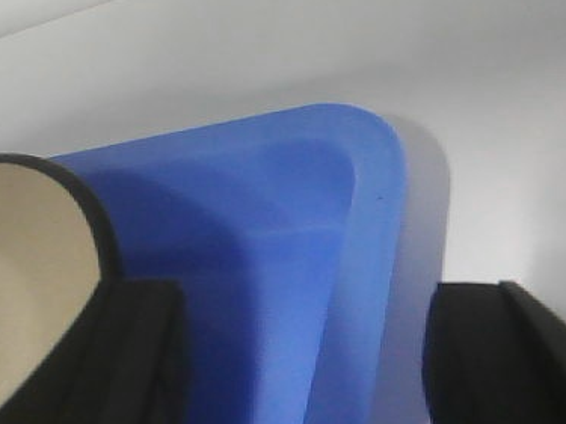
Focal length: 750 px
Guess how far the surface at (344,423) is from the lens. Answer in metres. ~0.166 metres
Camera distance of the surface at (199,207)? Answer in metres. ~0.250 metres
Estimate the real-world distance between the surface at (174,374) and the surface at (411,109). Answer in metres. ~0.191 metres
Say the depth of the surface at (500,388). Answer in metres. ~0.088 metres
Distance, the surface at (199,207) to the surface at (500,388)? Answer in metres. ~0.172 metres
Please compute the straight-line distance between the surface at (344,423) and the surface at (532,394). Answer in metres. ~0.085 metres
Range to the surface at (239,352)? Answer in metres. ~0.232 metres
